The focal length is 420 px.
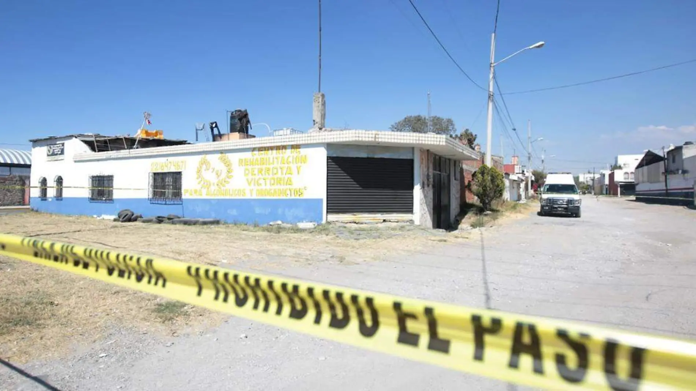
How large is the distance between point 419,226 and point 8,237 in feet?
41.5

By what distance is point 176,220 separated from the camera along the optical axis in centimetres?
1670

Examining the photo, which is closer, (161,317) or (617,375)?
(617,375)

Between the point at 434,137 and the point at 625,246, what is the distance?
21.8 ft

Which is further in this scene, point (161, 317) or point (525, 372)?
point (161, 317)

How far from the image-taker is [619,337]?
1521 mm

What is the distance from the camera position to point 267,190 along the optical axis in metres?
16.0

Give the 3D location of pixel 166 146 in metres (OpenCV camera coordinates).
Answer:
(-8.55, -2.31, 19.84)

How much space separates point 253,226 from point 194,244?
5.13 meters

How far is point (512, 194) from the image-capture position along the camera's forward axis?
47031 mm

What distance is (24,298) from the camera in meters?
5.27

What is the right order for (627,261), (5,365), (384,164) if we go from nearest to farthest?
(5,365), (627,261), (384,164)

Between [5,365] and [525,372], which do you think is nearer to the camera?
[525,372]

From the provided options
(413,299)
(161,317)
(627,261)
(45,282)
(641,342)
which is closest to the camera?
(641,342)

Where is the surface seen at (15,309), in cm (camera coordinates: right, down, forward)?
(-384, 132, 486)

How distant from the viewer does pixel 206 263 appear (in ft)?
26.7

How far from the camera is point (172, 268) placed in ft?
9.30

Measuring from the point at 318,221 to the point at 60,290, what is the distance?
961 cm

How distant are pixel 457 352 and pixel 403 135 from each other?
13370 mm

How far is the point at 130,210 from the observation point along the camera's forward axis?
1969cm

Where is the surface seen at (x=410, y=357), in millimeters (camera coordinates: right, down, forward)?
(280, 723, 1877)

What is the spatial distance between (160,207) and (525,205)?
27314mm

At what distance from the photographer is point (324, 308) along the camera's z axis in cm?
219
